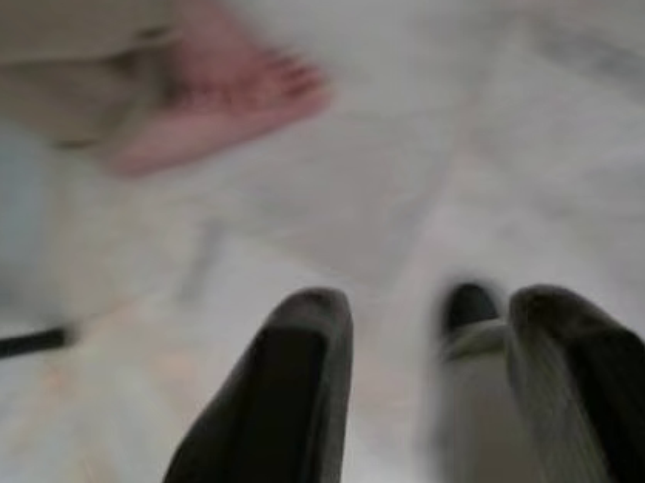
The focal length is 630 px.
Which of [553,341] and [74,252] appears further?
[74,252]

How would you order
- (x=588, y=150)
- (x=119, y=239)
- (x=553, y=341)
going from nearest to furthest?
1. (x=553, y=341)
2. (x=588, y=150)
3. (x=119, y=239)

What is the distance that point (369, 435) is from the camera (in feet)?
2.002

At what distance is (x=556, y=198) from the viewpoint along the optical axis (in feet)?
1.933

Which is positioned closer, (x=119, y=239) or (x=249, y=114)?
(x=249, y=114)

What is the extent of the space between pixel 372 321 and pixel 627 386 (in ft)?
1.843

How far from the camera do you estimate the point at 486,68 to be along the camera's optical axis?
0.619m

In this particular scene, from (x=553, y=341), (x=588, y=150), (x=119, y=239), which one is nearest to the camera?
(x=553, y=341)

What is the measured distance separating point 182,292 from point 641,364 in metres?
0.665

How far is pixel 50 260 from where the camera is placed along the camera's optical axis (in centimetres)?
83.8

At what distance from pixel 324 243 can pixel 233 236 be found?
0.103 meters

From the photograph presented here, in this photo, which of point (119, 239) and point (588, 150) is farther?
point (119, 239)

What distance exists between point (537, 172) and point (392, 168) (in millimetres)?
142

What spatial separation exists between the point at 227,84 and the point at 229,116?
0.105 feet

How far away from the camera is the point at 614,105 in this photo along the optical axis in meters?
0.585

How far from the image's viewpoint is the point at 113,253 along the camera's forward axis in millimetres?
779

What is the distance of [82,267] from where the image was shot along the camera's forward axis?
0.807 m

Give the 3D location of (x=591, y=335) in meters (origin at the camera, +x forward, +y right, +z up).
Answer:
(0.073, 0.033, -0.011)

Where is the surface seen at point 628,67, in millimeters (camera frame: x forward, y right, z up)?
(588, 298, 170)

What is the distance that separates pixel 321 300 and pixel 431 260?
0.532 metres

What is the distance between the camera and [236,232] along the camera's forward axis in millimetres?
675

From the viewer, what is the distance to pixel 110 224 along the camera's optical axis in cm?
79.0

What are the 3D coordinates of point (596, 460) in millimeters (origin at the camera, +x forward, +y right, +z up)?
(60, 28, -22)
